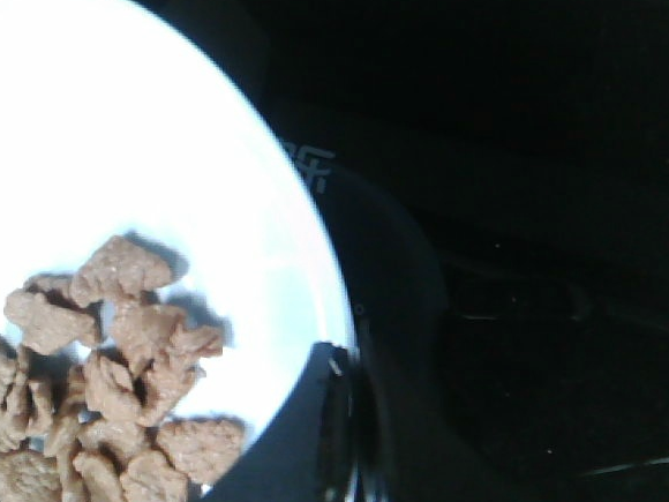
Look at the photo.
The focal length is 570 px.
less depth (the plate seen at 113,136 vs the surface at 333,411) = the surface at 333,411
line length the surface at 149,216 to the surface at 333,411 = 3 in
depth at the surface at 130,357 = 6 in
distance from the surface at 95,478 to the plate seen at 113,136 = 3 in
